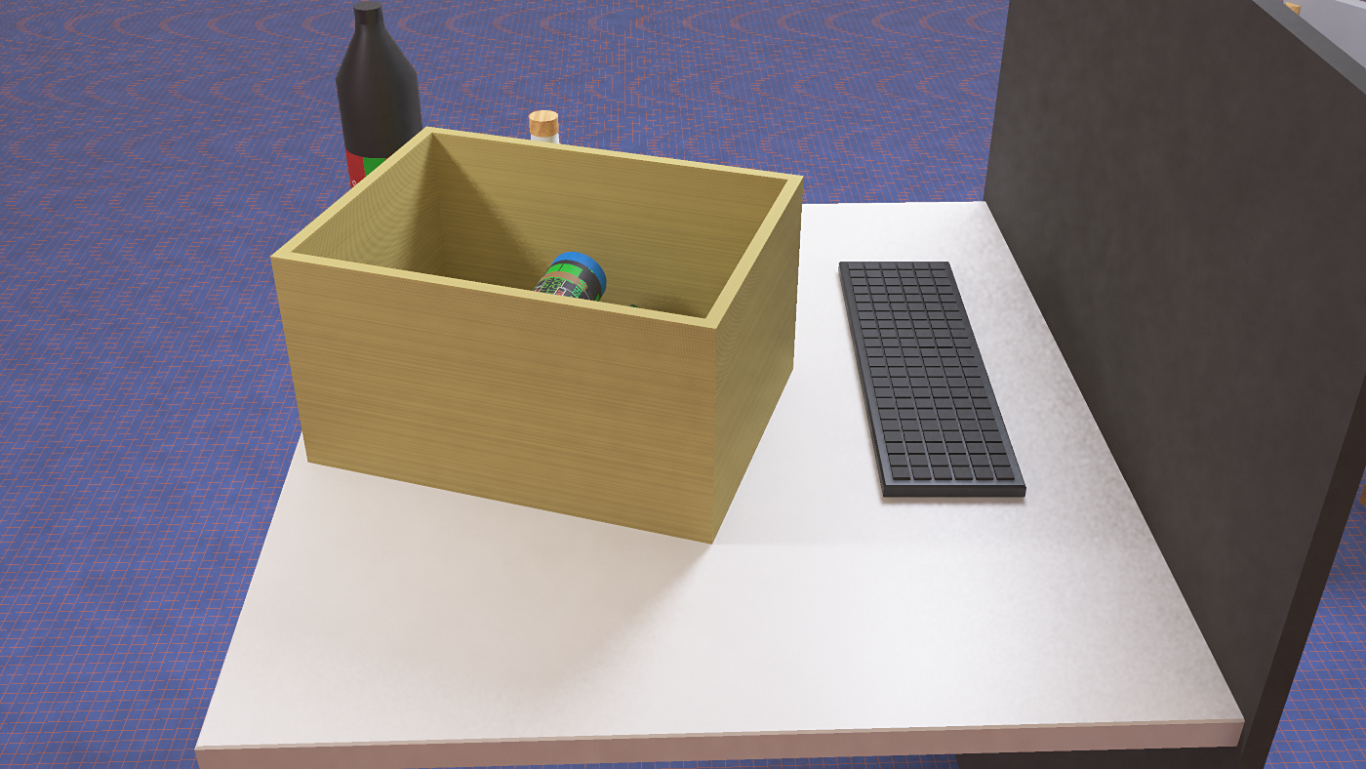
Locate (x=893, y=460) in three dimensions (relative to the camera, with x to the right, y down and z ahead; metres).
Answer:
(0.196, 0.070, 1.288)

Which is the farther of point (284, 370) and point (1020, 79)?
point (284, 370)

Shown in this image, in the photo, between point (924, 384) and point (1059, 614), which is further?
point (924, 384)

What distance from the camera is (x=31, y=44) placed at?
4547 millimetres

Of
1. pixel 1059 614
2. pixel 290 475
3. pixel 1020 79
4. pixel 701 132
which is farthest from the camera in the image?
pixel 701 132

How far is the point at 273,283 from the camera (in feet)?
10.502

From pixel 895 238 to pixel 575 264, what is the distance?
51.4cm

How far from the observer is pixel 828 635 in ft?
3.665

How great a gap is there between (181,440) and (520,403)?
1703 millimetres

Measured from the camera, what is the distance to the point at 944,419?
134.6cm

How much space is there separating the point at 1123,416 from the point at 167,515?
180.3 cm

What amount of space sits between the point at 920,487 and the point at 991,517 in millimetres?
69

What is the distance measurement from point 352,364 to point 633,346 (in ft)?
0.899

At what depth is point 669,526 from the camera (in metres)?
1.216

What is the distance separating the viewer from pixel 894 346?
1457 millimetres

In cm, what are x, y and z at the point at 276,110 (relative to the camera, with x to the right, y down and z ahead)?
(-119.6, -80.6, 407.4)

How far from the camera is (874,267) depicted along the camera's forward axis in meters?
1.602

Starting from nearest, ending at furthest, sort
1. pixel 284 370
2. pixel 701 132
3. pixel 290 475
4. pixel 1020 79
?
pixel 290 475, pixel 1020 79, pixel 284 370, pixel 701 132

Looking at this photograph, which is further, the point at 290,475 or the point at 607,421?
the point at 290,475

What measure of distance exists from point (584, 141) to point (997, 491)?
280.0 centimetres

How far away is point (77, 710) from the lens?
2091 mm

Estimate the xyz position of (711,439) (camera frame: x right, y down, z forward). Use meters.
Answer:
(0.024, 0.046, 1.151)

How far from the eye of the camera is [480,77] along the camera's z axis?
430.2 centimetres
